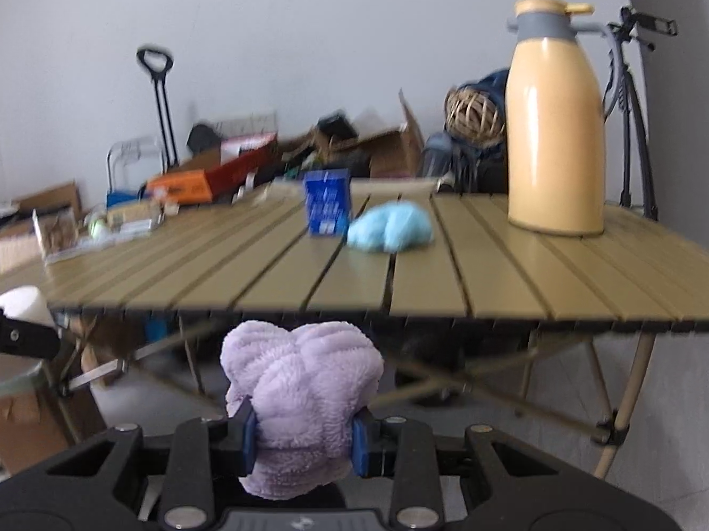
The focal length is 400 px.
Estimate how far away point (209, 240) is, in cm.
53.9
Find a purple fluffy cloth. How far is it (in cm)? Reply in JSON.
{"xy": [303, 393], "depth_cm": 11.7}
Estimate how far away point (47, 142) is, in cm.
150.3
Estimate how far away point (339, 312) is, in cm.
27.3
